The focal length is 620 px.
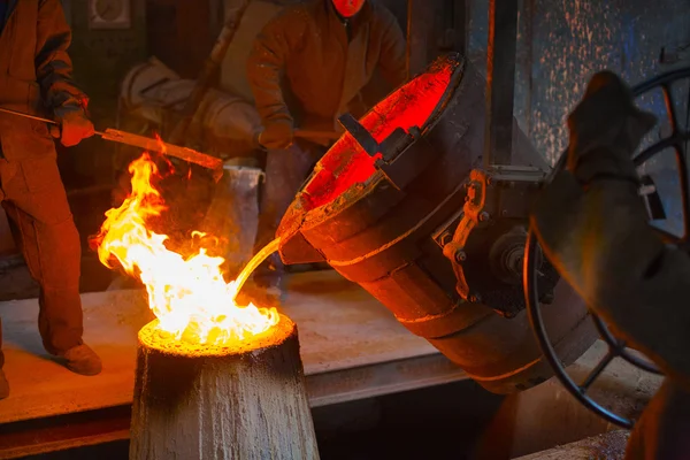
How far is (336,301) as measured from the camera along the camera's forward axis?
471 cm

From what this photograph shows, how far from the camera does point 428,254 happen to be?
2.12 m

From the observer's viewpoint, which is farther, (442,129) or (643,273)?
(442,129)

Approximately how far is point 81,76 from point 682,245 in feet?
23.7

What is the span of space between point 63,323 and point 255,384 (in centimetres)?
166

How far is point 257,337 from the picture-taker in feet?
7.68

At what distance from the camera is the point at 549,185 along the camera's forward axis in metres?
1.34

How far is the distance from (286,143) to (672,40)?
2659 mm

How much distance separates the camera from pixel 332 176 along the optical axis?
2.89 meters

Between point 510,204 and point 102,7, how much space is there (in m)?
6.64

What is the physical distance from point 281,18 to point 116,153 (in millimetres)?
3058

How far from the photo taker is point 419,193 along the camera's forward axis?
6.89 ft

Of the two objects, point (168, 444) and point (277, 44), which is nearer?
point (168, 444)

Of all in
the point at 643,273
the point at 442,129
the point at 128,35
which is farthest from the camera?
the point at 128,35

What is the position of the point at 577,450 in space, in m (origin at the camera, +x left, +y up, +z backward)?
(-1.00, -0.94, -2.66)

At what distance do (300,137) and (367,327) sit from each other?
5.09 ft

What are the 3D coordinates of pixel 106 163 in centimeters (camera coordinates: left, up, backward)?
(273, 76, -707)

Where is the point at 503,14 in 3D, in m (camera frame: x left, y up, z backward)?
(-0.47, 0.64, -1.85)

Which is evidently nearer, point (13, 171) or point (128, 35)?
point (13, 171)

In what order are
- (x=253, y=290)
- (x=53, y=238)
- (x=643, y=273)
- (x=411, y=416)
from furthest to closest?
1. (x=253, y=290)
2. (x=411, y=416)
3. (x=53, y=238)
4. (x=643, y=273)

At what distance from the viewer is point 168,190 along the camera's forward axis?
577 cm

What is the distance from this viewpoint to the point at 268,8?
20.6ft

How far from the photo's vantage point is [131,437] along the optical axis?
231cm
